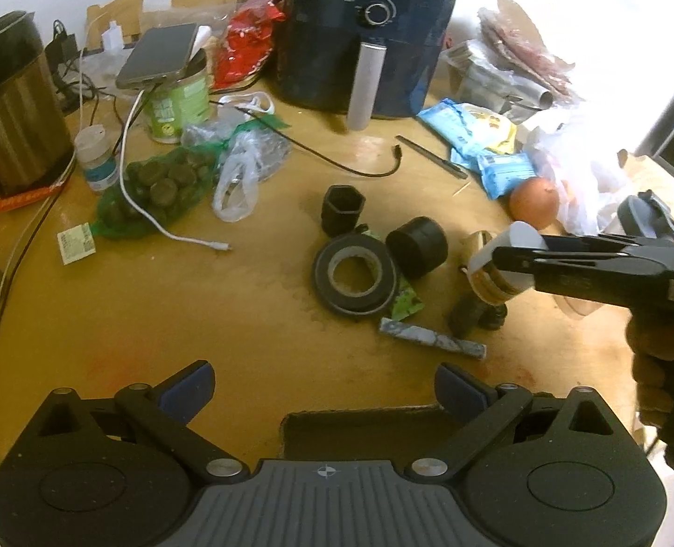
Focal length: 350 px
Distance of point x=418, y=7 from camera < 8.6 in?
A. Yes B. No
B
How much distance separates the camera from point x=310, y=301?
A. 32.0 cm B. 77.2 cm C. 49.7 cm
A
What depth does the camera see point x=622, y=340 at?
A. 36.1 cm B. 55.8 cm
A
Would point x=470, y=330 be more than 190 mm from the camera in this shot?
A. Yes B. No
A
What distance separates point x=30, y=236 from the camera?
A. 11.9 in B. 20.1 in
A
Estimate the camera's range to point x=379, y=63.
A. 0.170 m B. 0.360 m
B
